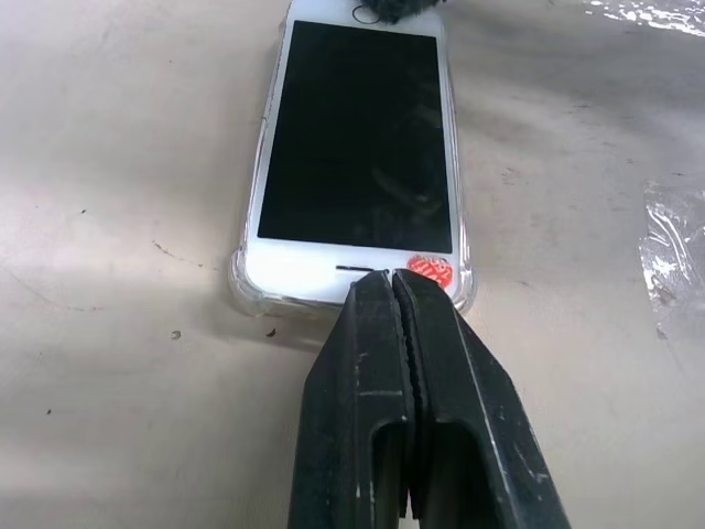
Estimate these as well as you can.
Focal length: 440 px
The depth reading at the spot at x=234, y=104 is 14 cm.
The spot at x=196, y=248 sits 11 cm from the camera.
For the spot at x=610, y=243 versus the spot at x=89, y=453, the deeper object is the spot at x=610, y=243.
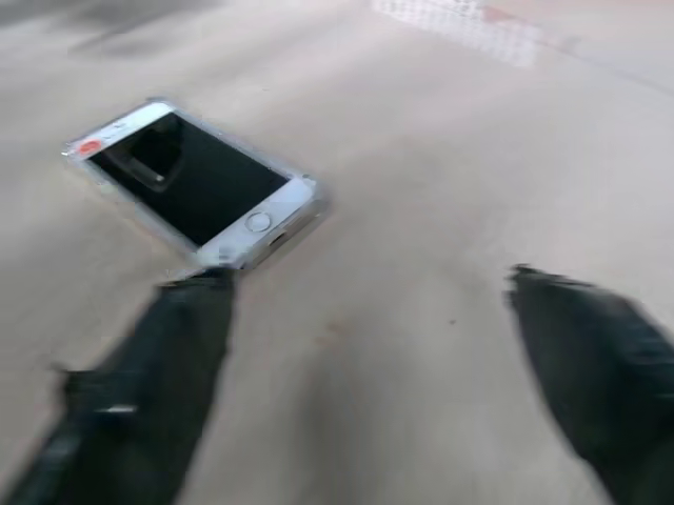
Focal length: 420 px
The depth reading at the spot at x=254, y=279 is 14 cm.
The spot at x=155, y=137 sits 20 cm from the camera.
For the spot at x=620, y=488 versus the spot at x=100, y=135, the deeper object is the spot at x=100, y=135.
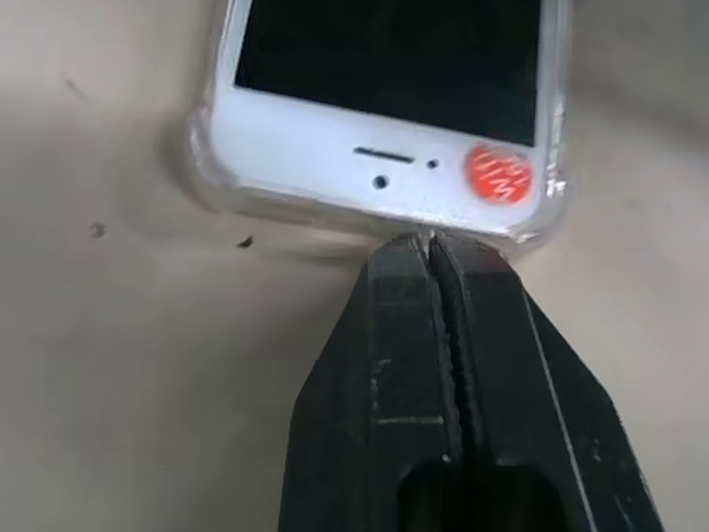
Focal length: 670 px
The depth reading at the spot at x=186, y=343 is 10 cm.
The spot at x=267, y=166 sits 10 cm from the camera.
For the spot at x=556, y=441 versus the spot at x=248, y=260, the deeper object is the spot at x=248, y=260.
